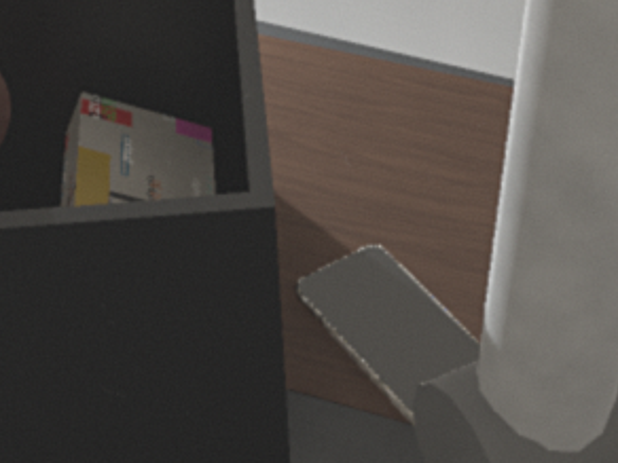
- Looking at this photo, what's the depth of the point at (x=301, y=220)?
A: 63.4 centimetres
B: 39.1 centimetres
C: 166.6 centimetres
D: 102.8 centimetres
- D: 102.8 centimetres
- What's the distance to the phone at pixel (x=388, y=322) from the camera position?
A: 175.9 centimetres
B: 94.4 centimetres
- B: 94.4 centimetres
- What is the depth value of the point at (x=225, y=182)?
A: 103.8 centimetres
B: 220.6 centimetres
- A: 103.8 centimetres
- Please report the distance between the lens and the point at (x=348, y=174).
A: 54.5 centimetres
B: 27.9 centimetres
C: 106.3 centimetres
D: 14.3 centimetres
- C: 106.3 centimetres
